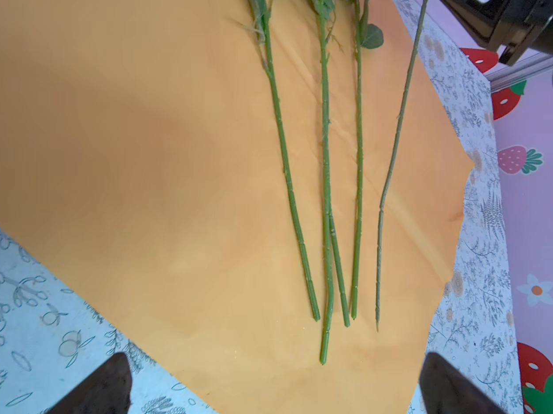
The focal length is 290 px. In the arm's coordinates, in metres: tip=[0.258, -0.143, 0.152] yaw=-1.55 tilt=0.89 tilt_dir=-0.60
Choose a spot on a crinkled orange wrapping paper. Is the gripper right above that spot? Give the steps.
Crinkled orange wrapping paper: pixel (65, 73)
Where the gripper would land: (153, 316)
Gap right in the image ~ -0.069 m
Gap up in the image ~ 0.148 m
Image right, in the arm's axes = (cos(yaw), sin(yaw)) = (cos(-1.55), sin(-1.55)) = (0.021, -1.000)
Image up, in the arm's axes = (-sin(yaw), cos(yaw)) = (1.000, 0.021)
Move = gap right * image right + gap up * image up = -0.069 * (0.021, -1.000) + 0.148 * (1.000, 0.021) = (0.147, 0.072) m
Target = tip + move = (0.258, -0.143) + (0.147, 0.072) = (0.405, -0.071) m
Length of the move = sqrt(0.147**2 + 0.072**2) = 0.164 m
Lined up (within 0.02 m)? 0.164 >= 0.02, so no
